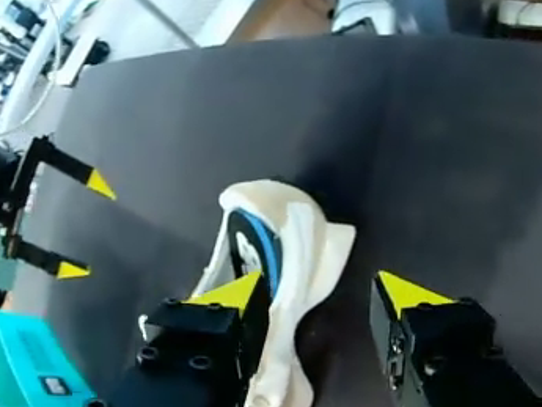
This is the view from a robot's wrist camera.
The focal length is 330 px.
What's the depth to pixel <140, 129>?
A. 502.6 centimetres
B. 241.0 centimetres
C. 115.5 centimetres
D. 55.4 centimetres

D.

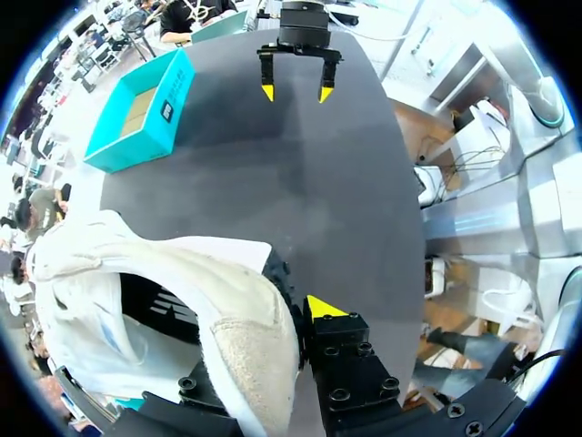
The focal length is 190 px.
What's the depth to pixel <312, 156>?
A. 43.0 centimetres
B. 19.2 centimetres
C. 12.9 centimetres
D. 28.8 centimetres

A.

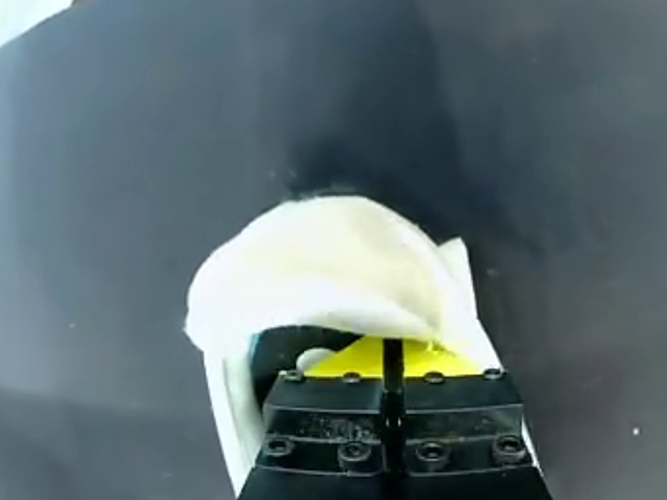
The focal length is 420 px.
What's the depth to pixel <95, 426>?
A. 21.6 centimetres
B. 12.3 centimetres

A.

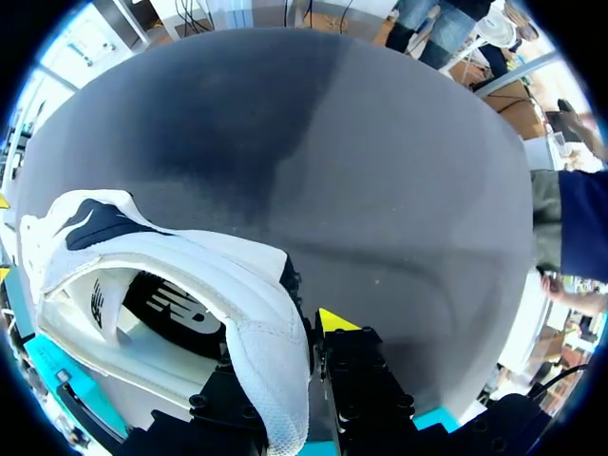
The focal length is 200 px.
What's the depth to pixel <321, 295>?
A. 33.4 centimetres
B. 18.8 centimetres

B.

